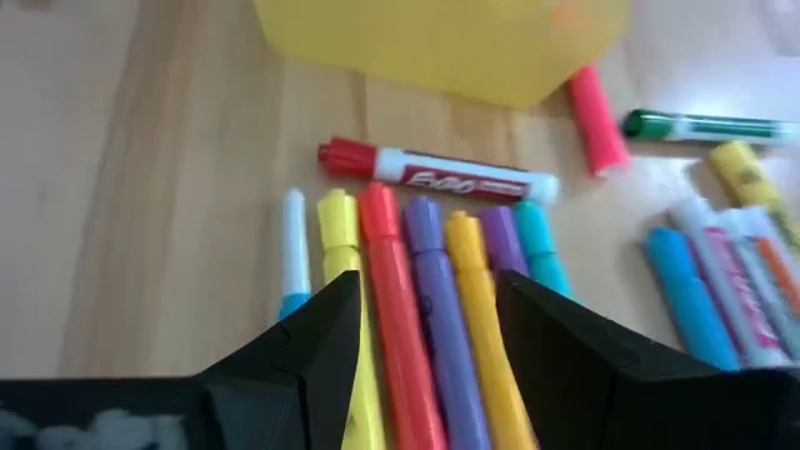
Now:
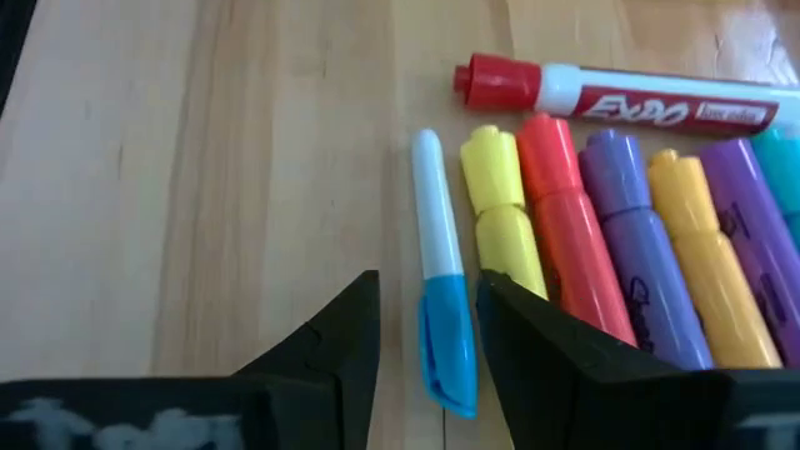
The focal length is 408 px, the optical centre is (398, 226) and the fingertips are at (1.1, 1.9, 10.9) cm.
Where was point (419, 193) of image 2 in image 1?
[284, 234]
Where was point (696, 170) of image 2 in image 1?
[476, 226]
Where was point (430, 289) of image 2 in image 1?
[285, 304]
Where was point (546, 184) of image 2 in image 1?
[374, 232]
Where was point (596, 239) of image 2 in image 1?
[403, 270]
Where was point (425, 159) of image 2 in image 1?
[290, 210]
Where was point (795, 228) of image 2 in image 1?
[533, 265]
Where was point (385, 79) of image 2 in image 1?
[270, 148]
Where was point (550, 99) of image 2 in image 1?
[384, 171]
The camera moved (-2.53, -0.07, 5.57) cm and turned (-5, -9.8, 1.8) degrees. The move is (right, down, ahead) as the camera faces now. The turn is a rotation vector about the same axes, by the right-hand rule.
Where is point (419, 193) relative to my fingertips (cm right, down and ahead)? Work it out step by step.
Match in image 1: (284, 234)
Lens distortion: small
With the camera's turn undone = (284, 234) rotated by (5, 9.8, -1.8) degrees = (356, 201)
Shift in x = 356 - 419 = -63 px
Pixels from centre = 356 - 398 = -42 px
Depth = (focal length × move right - pixels from centre × move ahead) / shift = (408 × (-2.53) - (-42) × 5.57) / (-63) = (-1032.24 - (-233.94)) / (-63) = -798.3 / (-63) = 12.7 cm
Right of the camera = (x - centre x) × depth / focal length = (419 - 398) × 12.7 / 408 = 0.7 cm
Down from the camera = (y - centre y) × depth / focal length = (193 - 226) × 12.7 / 408 = -1.0 cm
Offset = (right, down, depth) - fingertips = (0.7, -1.0, 12.7) - (1.1, 1.9, 10.9) = (-0.4, -2.9, 1.8) cm
Between the fingers? no
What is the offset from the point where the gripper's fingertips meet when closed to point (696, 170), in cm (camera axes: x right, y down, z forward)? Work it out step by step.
Match in image 1: (476, 226)
Lens distortion: small
With the camera's turn undone = (476, 226) rotated by (5, 9.8, -1.8) degrees = (551, 186)
Shift in x = 551 - 696 = -145 px
Pixels from centre = 551 - 398 = 153 px
Depth = (focal length × move right - pixels from centre × move ahead) / shift = (408 × (-2.53) - 153 × 5.57) / (-145) = (-1032.24 - 852.21) / (-145) = -1884.45 / (-145) = 13.0 cm
Right of the camera = (x - centre x) × depth / focal length = (696 - 398) × 13.0 / 408 = 9.5 cm
Down from the camera = (y - centre y) × depth / focal length = (170 - 226) × 13.0 / 408 = -1.8 cm
Offset = (right, down, depth) - fingertips = (9.5, -1.8, 13.0) - (1.1, 1.9, 10.9) = (8.4, -3.7, 2.1) cm
Between the fingers? no
